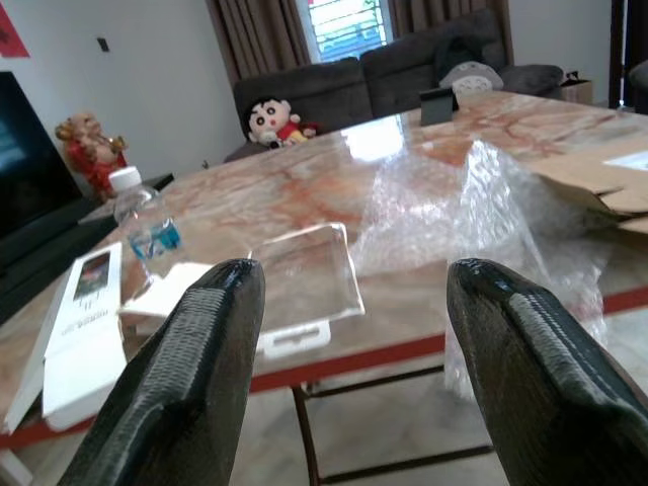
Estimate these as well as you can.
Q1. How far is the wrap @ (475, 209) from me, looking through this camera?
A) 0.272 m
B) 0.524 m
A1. A

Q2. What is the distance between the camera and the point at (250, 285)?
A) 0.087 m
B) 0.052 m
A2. A

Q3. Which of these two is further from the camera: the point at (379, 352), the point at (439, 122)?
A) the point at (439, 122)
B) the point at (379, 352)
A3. A

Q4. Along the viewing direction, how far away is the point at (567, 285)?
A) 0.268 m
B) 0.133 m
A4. A

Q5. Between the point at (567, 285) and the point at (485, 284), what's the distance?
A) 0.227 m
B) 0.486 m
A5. A

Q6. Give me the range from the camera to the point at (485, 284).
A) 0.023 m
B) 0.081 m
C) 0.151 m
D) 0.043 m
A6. B

